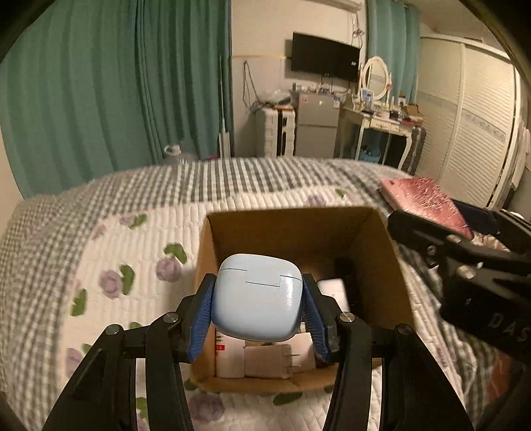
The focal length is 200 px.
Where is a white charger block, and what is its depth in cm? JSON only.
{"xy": [257, 295], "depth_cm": 9.4}
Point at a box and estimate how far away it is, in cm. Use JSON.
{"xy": [308, 237], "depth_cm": 28.0}
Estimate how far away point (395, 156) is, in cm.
193.0
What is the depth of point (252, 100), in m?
1.732
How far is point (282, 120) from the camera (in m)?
1.511
